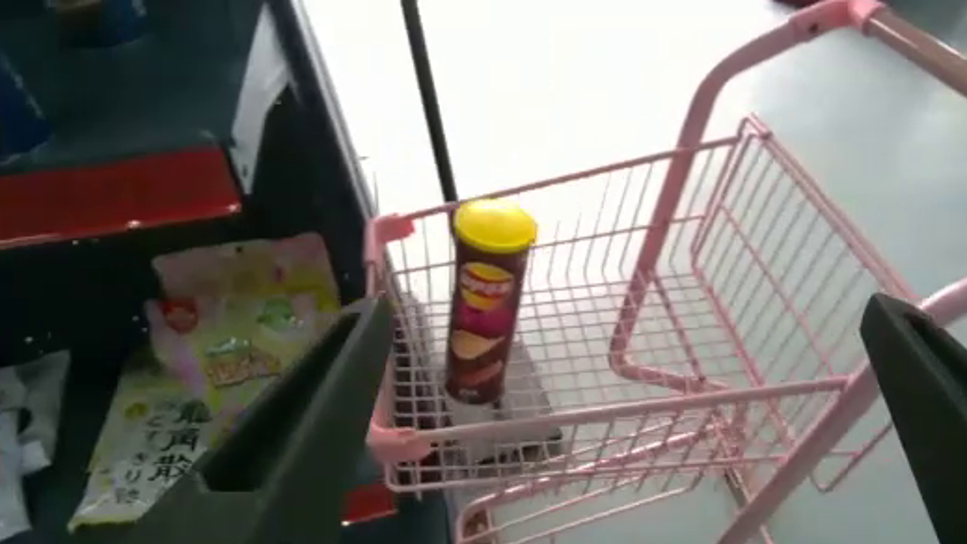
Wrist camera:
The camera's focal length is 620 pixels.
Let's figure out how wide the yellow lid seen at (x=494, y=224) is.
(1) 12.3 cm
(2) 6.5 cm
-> 2
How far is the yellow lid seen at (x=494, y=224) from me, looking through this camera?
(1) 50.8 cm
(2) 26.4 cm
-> 1
